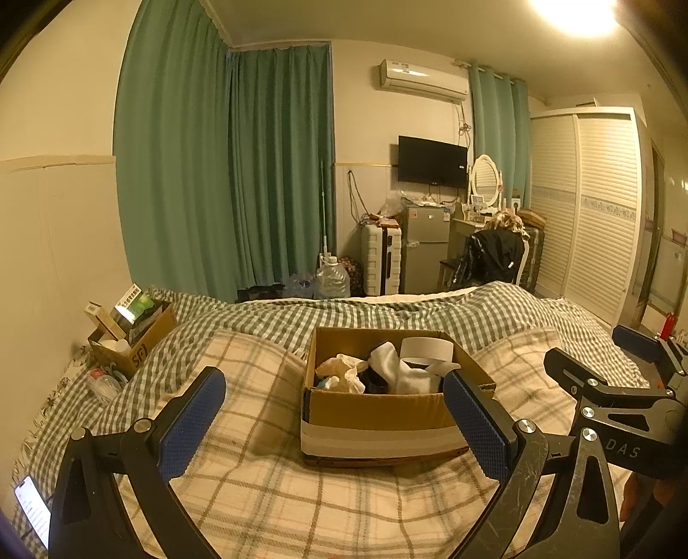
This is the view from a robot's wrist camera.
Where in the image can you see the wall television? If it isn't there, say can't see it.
x=432, y=161
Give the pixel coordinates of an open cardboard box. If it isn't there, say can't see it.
x=379, y=413
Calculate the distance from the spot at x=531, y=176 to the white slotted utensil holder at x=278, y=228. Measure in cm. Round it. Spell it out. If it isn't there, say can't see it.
can't see it
